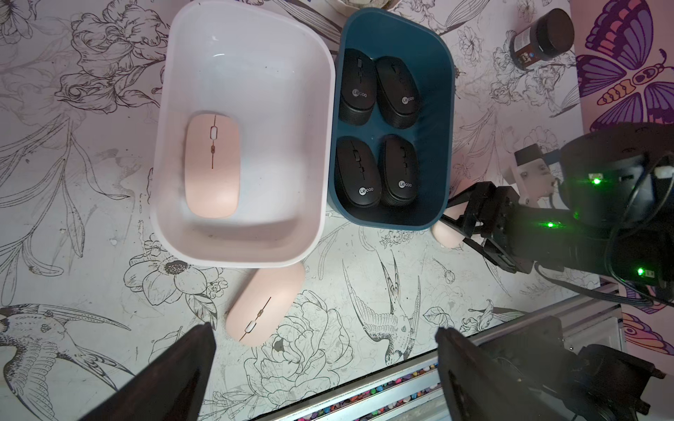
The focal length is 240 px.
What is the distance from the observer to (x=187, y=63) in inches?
9.93

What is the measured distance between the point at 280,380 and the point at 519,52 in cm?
63.5

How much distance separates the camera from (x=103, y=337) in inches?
9.74

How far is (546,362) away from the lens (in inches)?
14.59

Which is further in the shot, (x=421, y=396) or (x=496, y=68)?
(x=496, y=68)

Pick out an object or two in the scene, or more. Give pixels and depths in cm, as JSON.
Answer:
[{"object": "white bin", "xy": [255, 83], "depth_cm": 30.3}]

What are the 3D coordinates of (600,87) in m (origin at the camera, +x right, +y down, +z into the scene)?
(0.583, -0.236, 0.502)

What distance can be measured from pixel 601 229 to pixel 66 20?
54.9cm

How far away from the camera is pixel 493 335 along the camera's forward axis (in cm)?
40.0

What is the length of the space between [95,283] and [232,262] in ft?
0.511

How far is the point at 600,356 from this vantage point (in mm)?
324

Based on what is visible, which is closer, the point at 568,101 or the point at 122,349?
the point at 122,349

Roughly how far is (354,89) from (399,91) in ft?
0.231

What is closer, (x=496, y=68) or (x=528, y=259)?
(x=528, y=259)

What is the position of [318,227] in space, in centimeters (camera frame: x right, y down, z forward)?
(-0.9, 2.1, 25.9)

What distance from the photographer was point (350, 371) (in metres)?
0.326

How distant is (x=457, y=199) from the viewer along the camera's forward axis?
1.060ft

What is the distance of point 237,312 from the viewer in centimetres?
27.1
